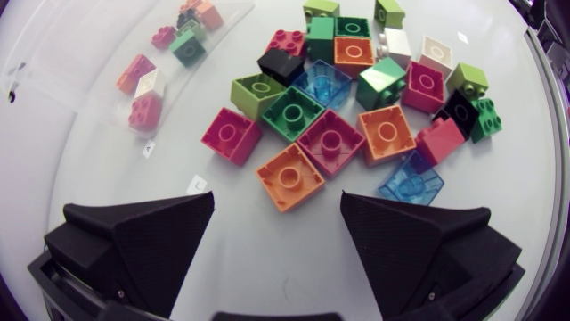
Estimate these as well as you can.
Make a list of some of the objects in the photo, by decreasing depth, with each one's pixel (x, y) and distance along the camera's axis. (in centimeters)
1. green toy block: [186, 48], 17.6 cm
2. red toy block: [146, 110], 16.7 cm
3. green toy block: [345, 26], 16.0 cm
4. green toy block: [312, 8], 15.7 cm
5. red toy block: [293, 43], 15.5 cm
6. red toy block: [231, 135], 14.8 cm
7. blue translucent toy block: [322, 82], 14.5 cm
8. green toy block: [293, 111], 14.0 cm
9. green toy block: [387, 13], 13.8 cm
10. red toy block: [330, 143], 13.1 cm
11. green toy block: [251, 94], 13.1 cm
12. orange toy block: [289, 178], 12.8 cm
13. red toy block: [423, 91], 11.9 cm
14. orange toy block: [386, 131], 11.9 cm
15. green toy block: [379, 86], 11.5 cm
16. blue translucent toy block: [415, 182], 9.9 cm
17. red toy block: [435, 143], 9.4 cm

